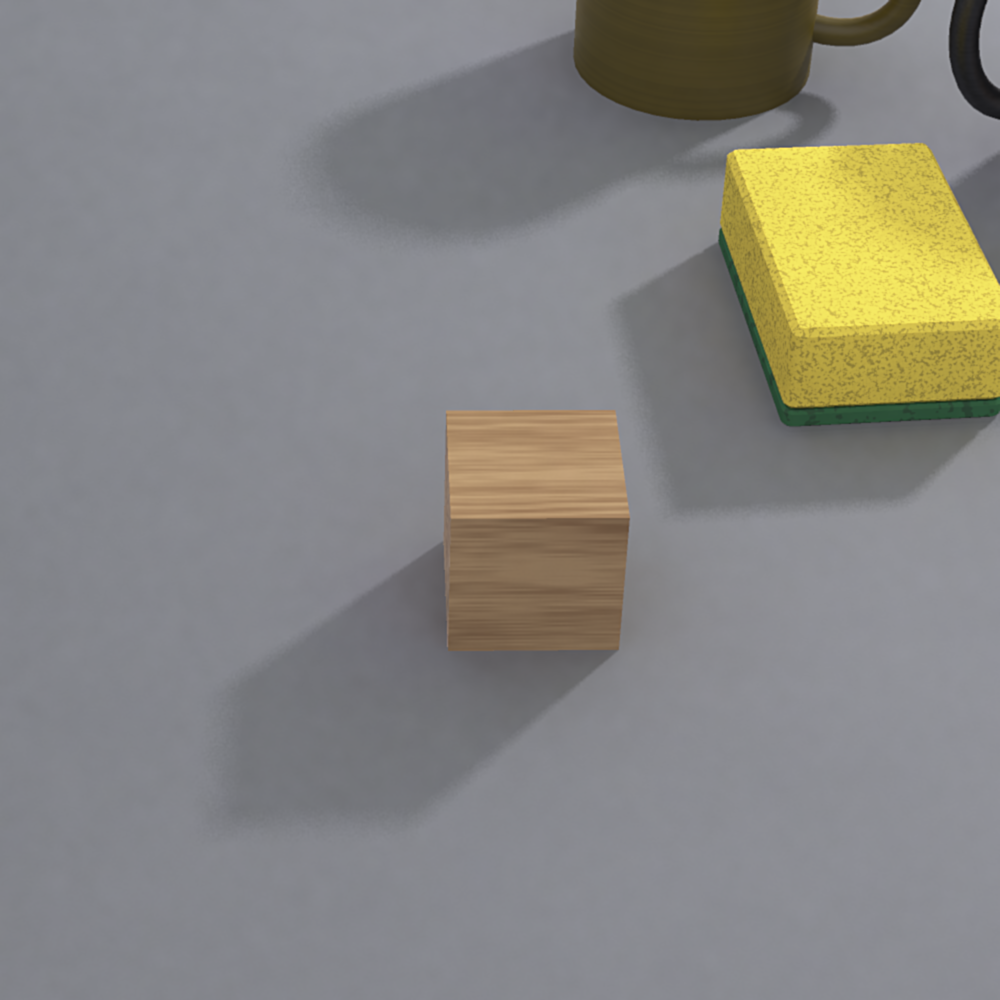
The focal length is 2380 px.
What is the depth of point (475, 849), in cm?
56.4
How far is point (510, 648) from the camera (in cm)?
61.8
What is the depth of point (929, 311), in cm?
68.4
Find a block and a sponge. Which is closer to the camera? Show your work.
Block: at (534, 530), depth ≈ 59.3 cm
Sponge: at (861, 285), depth ≈ 69.3 cm
Comparison: 59.3 < 69.3
Closer: block
